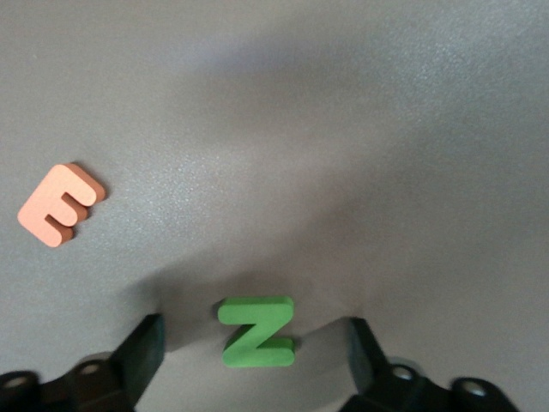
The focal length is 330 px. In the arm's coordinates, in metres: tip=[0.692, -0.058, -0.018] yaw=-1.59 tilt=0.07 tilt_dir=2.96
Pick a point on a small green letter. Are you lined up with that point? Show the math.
Small green letter: at (262, 317)
Where the gripper would land: (256, 335)
Offset right in the image ≈ 0.005 m
Offset up in the image ≈ 0.021 m
Image right, in the arm's axes = (cos(yaw), sin(yaw)) = (cos(-1.59), sin(-1.59)) = (-0.019, -1.000)
Image up, in the arm's axes = (-sin(yaw), cos(yaw)) = (1.000, -0.019)
Move = offset right × image right + offset up × image up = 0.005 × (-0.019, -1.000) + 0.021 × (1.000, -0.019) = (0.021, -0.005) m
Target = tip + move = (0.692, -0.058) + (0.021, -0.005) = (0.713, -0.063) m
Length of the move = √(0.021² + (-0.005)²) = 0.022 m
Lined up (within 0.02 m)? 0.022 ≥ 0.02, so no
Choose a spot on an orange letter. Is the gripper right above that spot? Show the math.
Orange letter: at (54, 208)
Where the gripper would land: (256, 335)
Offset right in the image ≈ -0.078 m
Offset up in the image ≈ 0.069 m
Image right, in the arm's axes = (cos(yaw), sin(yaw)) = (cos(-1.59), sin(-1.59)) = (-0.019, -1.000)
Image up, in the arm's axes = (-sin(yaw), cos(yaw)) = (1.000, -0.019)
Move = offset right × image right + offset up × image up = -0.078 × (-0.019, -1.000) + 0.069 × (1.000, -0.019) = (0.070, 0.077) m
Target = tip + move = (0.692, -0.058) + (0.070, 0.077) = (0.762, 0.019) m
Length of the move = √(0.070² + 0.077²) = 0.104 m
Lined up (within 0.02 m)? 0.104 ≥ 0.02, so no
